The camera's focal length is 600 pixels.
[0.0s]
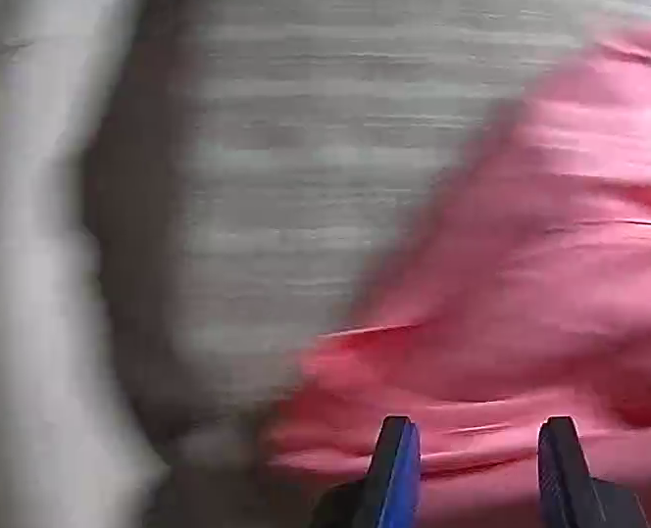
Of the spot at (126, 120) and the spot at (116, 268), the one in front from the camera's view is the spot at (116, 268).
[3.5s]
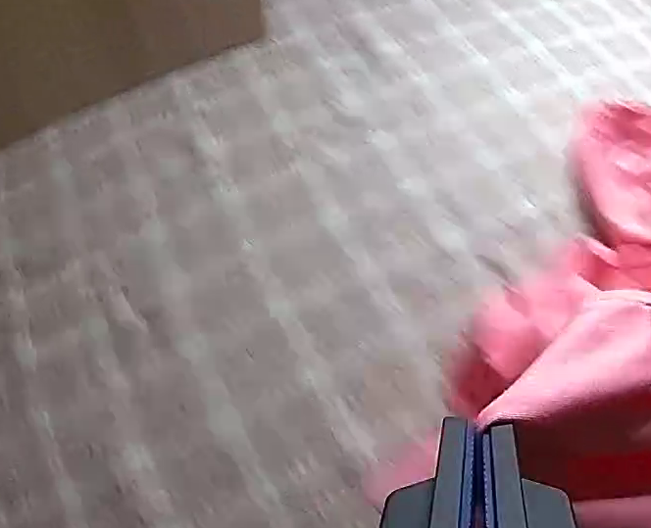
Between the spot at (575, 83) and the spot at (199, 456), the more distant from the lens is the spot at (575, 83).
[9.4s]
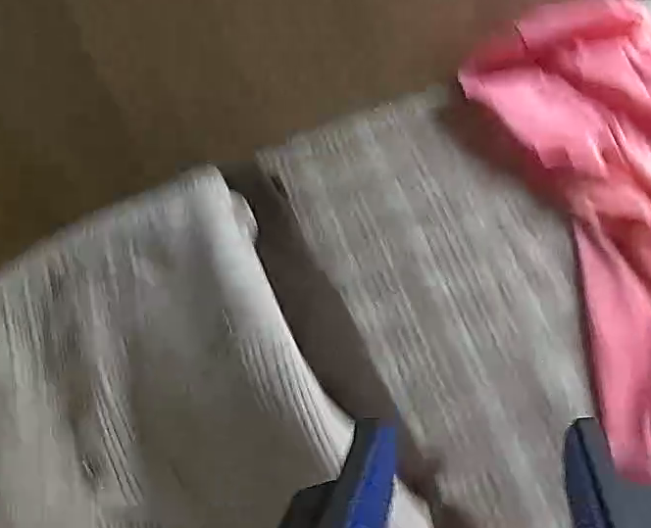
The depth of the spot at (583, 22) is 16.0 inches.
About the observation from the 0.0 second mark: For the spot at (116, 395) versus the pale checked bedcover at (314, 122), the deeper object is the pale checked bedcover at (314, 122).
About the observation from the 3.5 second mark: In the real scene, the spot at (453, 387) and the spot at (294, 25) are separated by 10.6 inches, point to point.
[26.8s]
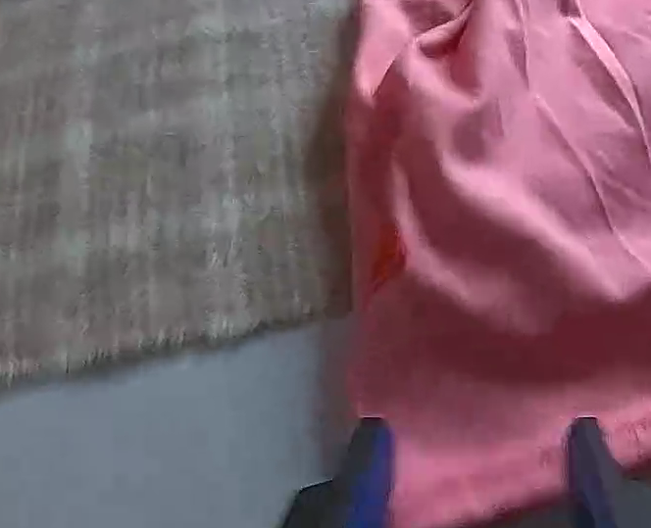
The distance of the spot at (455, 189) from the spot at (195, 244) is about 3.4 inches.
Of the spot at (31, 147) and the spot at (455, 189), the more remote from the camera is the spot at (31, 147).
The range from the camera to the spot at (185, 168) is 8.0 inches.
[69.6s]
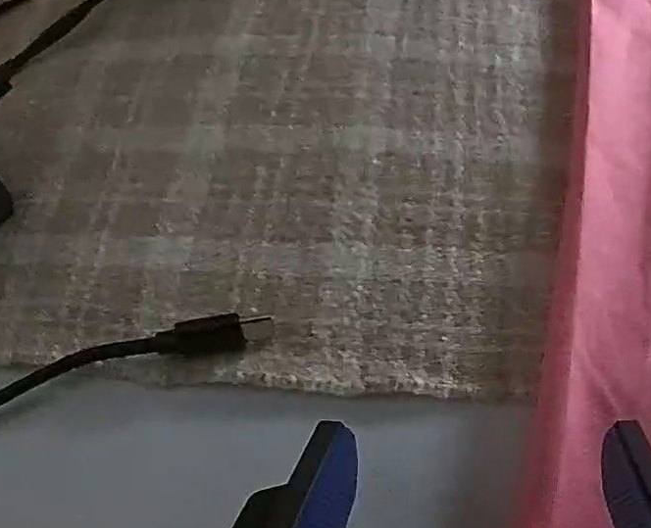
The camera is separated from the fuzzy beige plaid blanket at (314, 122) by 7.4 inches.
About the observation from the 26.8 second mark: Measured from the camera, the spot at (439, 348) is 6.1 inches away.
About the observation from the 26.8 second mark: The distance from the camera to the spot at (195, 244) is 7.6 inches.
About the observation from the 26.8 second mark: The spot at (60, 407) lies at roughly 7.0 inches from the camera.
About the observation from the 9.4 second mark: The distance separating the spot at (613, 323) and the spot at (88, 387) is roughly 11.1 inches.
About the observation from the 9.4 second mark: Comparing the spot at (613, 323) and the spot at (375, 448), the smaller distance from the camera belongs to the spot at (375, 448).
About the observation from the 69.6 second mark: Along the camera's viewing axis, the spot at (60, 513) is 5.7 inches out.
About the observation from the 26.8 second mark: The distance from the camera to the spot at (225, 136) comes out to 8.2 inches.
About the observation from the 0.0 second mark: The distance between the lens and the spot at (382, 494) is 3.5 inches.
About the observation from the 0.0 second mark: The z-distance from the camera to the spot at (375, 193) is 9.7 inches.
